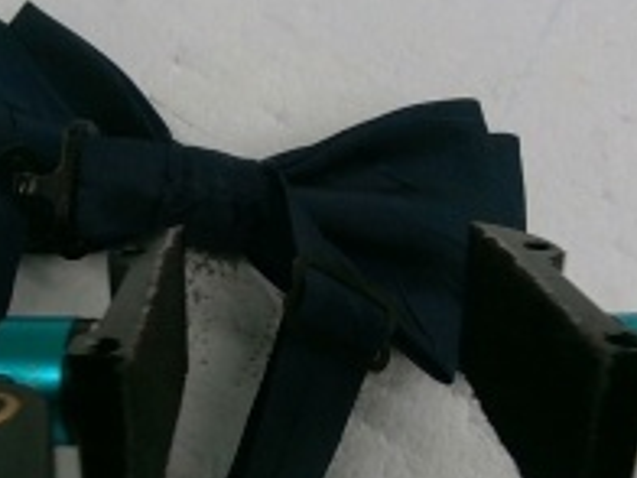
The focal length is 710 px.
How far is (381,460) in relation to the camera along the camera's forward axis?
127 mm

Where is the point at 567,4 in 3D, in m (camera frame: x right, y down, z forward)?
(0.060, -0.057, 0.178)

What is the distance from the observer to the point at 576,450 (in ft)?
0.248

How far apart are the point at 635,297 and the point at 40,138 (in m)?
0.122

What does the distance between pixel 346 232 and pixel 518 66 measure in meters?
0.080

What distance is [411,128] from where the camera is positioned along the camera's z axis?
12.2 cm

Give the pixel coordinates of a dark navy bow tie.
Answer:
[216, 193]

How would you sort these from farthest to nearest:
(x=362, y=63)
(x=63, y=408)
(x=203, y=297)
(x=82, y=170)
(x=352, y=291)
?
(x=362, y=63) > (x=203, y=297) > (x=82, y=170) > (x=352, y=291) > (x=63, y=408)

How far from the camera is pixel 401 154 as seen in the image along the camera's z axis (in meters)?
0.125

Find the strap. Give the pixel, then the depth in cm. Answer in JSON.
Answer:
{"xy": [281, 437], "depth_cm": 8.8}

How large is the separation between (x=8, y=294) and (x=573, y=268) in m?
0.111

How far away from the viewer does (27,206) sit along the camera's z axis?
10.3cm

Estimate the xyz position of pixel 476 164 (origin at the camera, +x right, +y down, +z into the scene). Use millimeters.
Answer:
(27, -13, 125)

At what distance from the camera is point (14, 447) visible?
0.057 m

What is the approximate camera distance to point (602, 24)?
179mm

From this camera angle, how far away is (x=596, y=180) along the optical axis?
6.33 inches

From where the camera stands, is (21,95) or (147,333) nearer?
(147,333)
